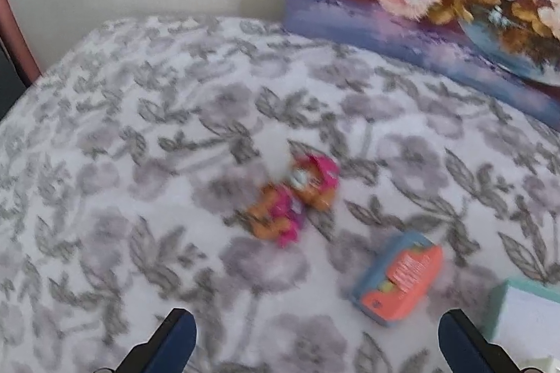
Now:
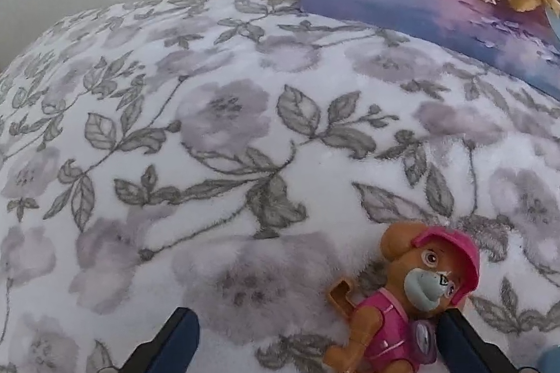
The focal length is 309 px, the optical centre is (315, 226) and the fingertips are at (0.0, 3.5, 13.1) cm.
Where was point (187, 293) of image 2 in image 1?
[194, 189]
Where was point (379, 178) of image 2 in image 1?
[304, 138]
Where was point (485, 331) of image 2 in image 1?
[352, 221]
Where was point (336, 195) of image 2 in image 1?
[277, 146]
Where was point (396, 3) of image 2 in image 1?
[347, 25]
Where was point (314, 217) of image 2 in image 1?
[263, 156]
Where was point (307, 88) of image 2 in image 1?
[275, 88]
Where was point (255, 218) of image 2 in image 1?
[232, 156]
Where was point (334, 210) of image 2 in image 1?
[274, 153]
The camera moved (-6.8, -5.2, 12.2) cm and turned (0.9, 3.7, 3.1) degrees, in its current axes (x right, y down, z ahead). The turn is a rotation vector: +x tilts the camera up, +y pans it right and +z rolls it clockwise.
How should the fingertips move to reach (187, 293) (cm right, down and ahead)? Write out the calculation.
Match in image 1: (194, 189)
Lens distortion: too large to triangulate
Depth by eye ~ 12.9 cm
Right of the camera ~ -5.8 cm
Down from the camera ~ 3.0 cm
Offset = (right, down, depth) - fingertips = (-5.8, 3.0, 12.9) - (0.0, 3.5, 13.1) = (-5.8, -0.5, -0.2) cm
Between the fingers? no
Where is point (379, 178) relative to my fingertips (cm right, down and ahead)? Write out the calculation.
Match in image 1: (304, 138)
Lens distortion: small
Without the rotation = (304, 138) rotated by (-0.9, -3.7, -3.1) degrees = (279, 144)
Disparity in x = 279 - 379 = -100 px
Pixels from centre = 279 - 315 = -36 px
Depth = (focal length * move right - pixels from centre * move ahead) / disparity = (309 * (-6.8) - (-36) * 12.2) / (-100) = (-2101.2 - (-439.2)) / (-100) = -1662 / (-100) = 16.6 cm
Right of the camera = (x - centre x) * depth / focal length = (379 - 315) * 16.6 / 309 = 3.4 cm
Down from the camera = (y - centre y) * depth / focal length = (178 - 226) * 16.6 / 309 = -2.6 cm
Offset = (right, down, depth) - fingertips = (3.4, -2.6, 16.6) - (0.0, 3.5, 13.1) = (3.4, -6.1, 3.5) cm
Between the fingers? no
